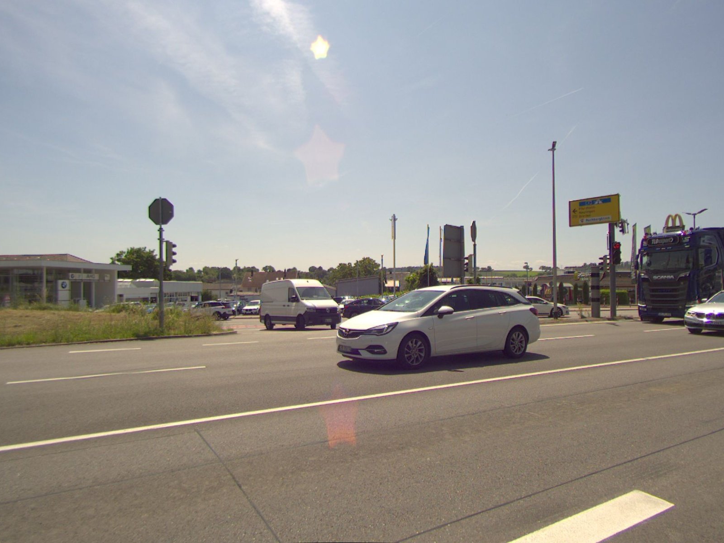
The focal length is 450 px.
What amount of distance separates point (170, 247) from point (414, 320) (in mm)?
11172

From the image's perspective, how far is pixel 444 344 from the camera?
27.3ft

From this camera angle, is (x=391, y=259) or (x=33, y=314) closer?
(x=33, y=314)

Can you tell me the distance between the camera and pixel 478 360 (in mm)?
8408

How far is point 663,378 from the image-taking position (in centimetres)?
689

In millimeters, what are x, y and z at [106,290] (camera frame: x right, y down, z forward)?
(-38499, 2752, 65678)

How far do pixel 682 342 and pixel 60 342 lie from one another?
51.6 feet

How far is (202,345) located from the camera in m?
10.6

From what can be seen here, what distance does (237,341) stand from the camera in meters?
11.5

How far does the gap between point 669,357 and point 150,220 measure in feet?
50.4

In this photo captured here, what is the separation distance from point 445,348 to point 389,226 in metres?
51.7

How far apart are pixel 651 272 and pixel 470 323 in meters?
15.2

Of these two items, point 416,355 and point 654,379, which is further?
point 416,355

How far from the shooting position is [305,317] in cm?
2102

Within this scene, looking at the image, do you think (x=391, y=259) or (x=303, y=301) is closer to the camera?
(x=303, y=301)

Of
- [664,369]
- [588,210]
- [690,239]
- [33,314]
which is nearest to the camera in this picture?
[664,369]

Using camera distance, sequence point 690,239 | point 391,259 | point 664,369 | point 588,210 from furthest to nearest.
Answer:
point 391,259 → point 588,210 → point 690,239 → point 664,369

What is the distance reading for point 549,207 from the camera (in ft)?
77.4

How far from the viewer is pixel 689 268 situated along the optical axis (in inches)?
752

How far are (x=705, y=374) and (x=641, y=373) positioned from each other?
1.03 m

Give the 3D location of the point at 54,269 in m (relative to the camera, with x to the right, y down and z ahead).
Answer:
(-42.53, -0.25, 60.06)

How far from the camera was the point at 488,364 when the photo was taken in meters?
8.03

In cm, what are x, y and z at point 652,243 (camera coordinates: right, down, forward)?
(1289, -118, 2025)
